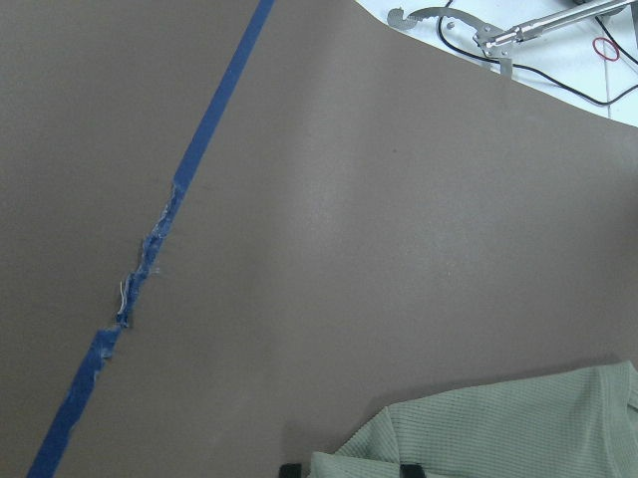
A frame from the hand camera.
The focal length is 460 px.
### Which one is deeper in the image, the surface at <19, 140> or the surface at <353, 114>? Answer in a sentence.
That would be the surface at <353, 114>.

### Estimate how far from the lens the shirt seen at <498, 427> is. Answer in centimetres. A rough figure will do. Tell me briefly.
26 cm from the camera.

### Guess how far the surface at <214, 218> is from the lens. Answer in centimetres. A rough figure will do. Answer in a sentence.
The camera is 27 cm from the surface at <214, 218>.

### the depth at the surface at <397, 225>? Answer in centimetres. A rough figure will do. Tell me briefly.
30 cm, roughly.

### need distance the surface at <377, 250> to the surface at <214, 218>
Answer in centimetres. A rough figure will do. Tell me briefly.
Estimated: 10 cm.

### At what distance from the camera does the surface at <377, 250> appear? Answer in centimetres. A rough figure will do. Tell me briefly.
Estimated at 28 cm.

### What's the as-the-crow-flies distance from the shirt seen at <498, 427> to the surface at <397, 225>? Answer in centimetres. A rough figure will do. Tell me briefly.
Roughly 13 cm in a straight line.

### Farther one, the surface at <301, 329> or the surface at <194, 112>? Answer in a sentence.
That's the surface at <194, 112>.

